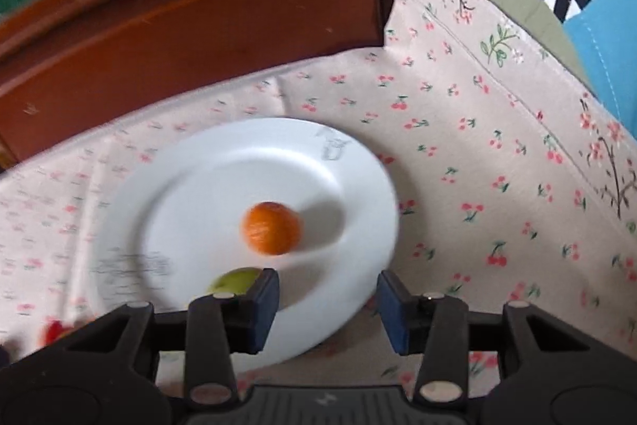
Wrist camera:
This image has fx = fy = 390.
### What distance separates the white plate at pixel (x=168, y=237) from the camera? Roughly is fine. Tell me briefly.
It's 26 centimeters away.

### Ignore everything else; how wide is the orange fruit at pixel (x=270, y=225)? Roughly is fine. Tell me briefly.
Approximately 4 centimeters.

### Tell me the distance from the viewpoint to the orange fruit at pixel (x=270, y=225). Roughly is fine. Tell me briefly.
Somewhere near 22 centimeters.

